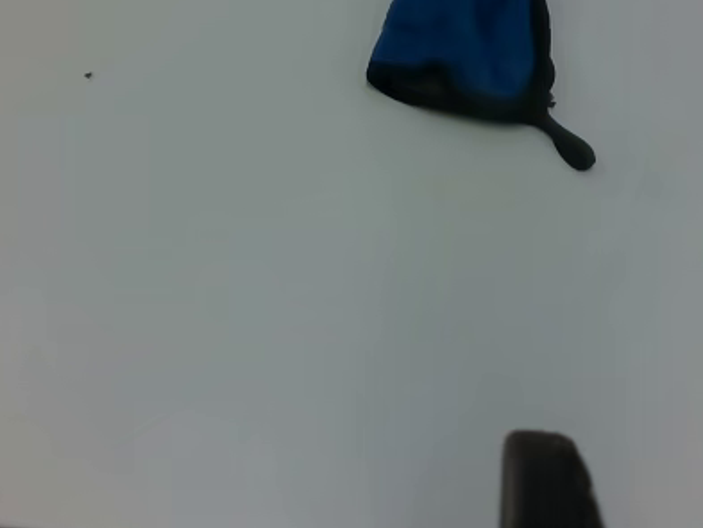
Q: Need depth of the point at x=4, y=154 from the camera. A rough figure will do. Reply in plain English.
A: The depth of the point at x=4, y=154 is 56 cm.
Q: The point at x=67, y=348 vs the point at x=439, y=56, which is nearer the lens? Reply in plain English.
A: Of the point at x=67, y=348 and the point at x=439, y=56, the camera is closer to the point at x=67, y=348.
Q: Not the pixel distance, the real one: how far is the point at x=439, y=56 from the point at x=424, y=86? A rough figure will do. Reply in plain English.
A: Measured in 3D, the distance from the point at x=439, y=56 to the point at x=424, y=86 is 2 cm.
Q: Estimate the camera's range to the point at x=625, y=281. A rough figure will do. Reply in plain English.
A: The camera is separated from the point at x=625, y=281 by 54 cm.
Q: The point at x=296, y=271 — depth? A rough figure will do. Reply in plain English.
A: From the viewpoint of this photo, the point at x=296, y=271 is 53 cm away.
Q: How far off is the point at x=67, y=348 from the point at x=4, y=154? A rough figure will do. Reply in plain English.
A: In the real scene, the point at x=4, y=154 and the point at x=67, y=348 are separated by 12 cm, point to point.
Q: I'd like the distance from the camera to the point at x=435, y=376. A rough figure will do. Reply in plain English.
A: From the viewpoint of this photo, the point at x=435, y=376 is 51 cm away.
